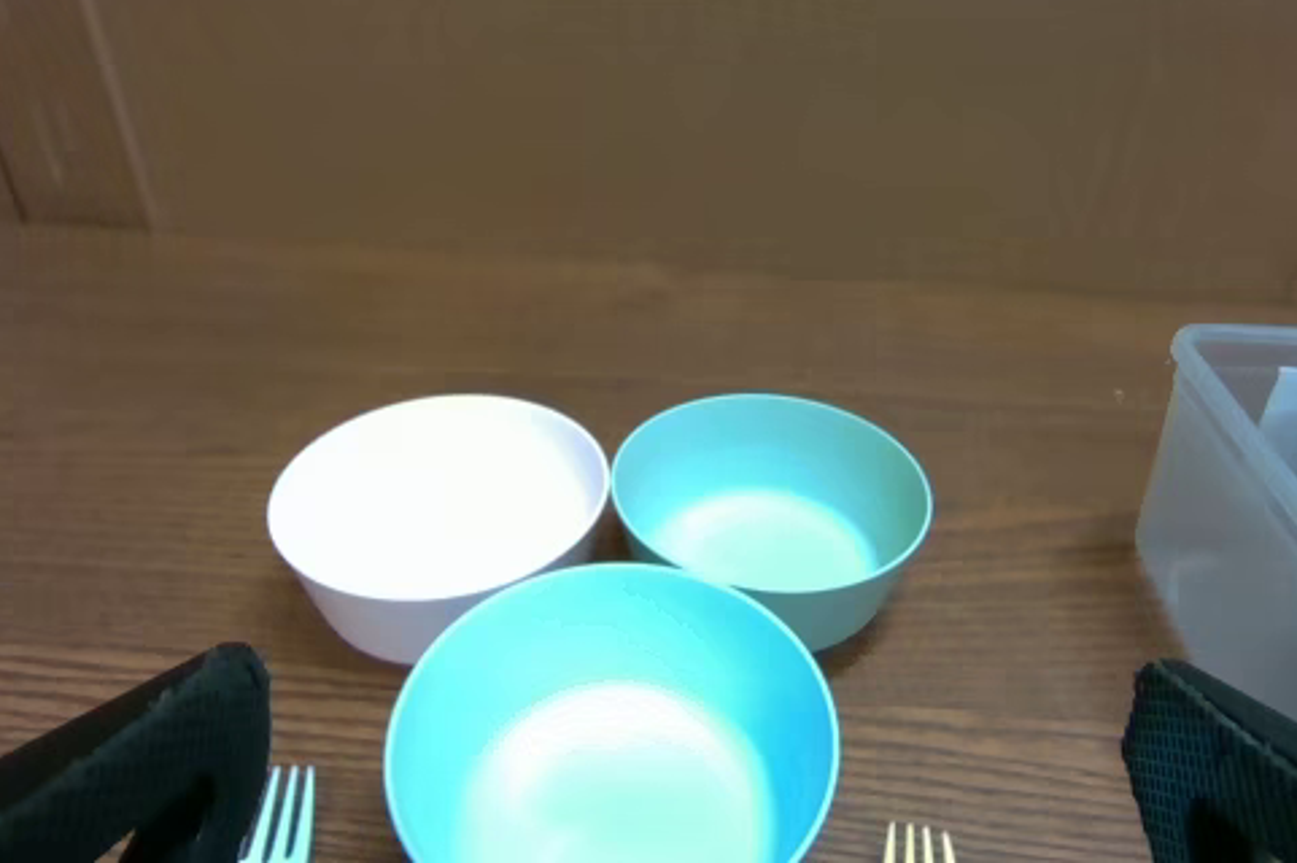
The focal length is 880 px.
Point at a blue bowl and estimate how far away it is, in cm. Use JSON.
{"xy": [610, 737], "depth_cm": 27.7}
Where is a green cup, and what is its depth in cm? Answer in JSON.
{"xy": [772, 494], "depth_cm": 38.6}
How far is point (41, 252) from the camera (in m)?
0.598
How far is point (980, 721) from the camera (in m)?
0.297
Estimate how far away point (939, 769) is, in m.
0.280
